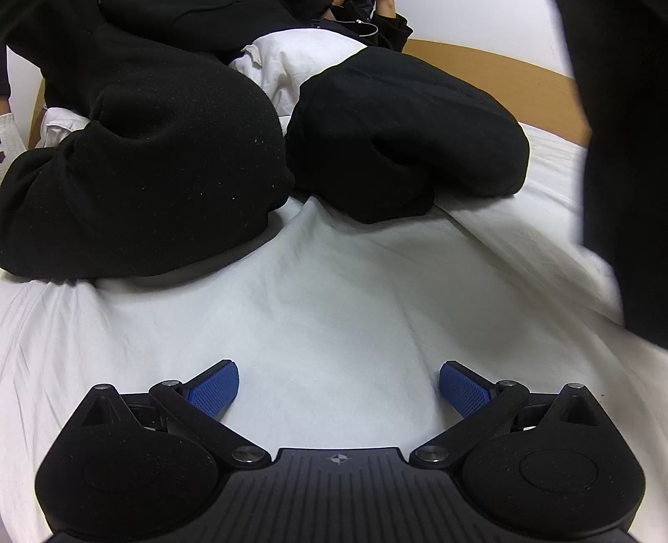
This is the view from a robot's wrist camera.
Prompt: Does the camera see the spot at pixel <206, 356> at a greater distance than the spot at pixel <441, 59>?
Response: nope

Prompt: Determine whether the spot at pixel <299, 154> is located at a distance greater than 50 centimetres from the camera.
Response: nope

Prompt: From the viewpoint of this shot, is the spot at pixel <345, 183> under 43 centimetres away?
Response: yep

